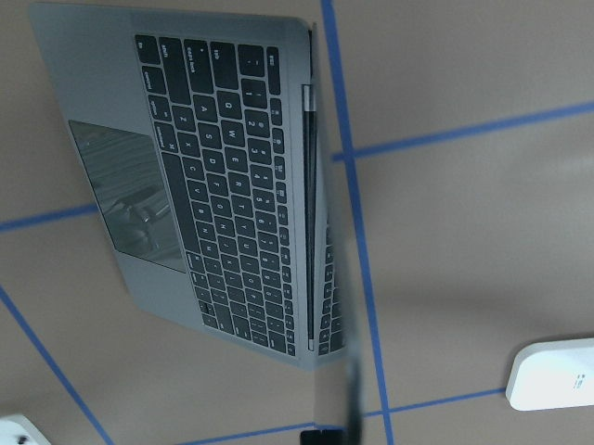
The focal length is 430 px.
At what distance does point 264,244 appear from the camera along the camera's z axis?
0.402 metres

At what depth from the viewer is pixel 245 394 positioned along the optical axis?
578 millimetres

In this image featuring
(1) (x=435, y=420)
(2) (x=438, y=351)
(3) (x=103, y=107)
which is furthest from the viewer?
(1) (x=435, y=420)

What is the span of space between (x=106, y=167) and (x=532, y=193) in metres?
0.416

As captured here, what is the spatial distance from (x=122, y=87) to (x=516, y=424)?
0.680 meters

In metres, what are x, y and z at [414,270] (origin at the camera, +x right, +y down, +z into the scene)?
(0.130, 0.051, 0.479)

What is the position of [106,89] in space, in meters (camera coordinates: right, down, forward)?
(-0.159, -0.113, 0.359)

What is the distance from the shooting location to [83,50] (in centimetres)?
34.8

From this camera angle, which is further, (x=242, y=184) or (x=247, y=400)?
(x=247, y=400)

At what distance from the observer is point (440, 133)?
15.76 inches

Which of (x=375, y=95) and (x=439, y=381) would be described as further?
(x=439, y=381)

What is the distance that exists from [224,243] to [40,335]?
0.278 meters

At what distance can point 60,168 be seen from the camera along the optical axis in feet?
1.330

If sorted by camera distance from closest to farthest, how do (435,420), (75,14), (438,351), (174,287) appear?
1. (75,14)
2. (174,287)
3. (438,351)
4. (435,420)

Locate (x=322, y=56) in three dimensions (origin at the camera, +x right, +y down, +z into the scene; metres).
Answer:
(0.022, -0.142, 0.363)

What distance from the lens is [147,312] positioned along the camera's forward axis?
0.499 metres

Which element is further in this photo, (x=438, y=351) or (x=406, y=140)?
(x=438, y=351)

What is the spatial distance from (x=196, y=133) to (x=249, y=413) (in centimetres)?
42.3

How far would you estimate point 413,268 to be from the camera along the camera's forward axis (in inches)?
18.79

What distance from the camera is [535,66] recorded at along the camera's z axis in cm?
37.2

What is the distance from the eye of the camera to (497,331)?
529 millimetres

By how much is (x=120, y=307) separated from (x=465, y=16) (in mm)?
454

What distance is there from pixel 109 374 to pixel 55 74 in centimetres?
37.1
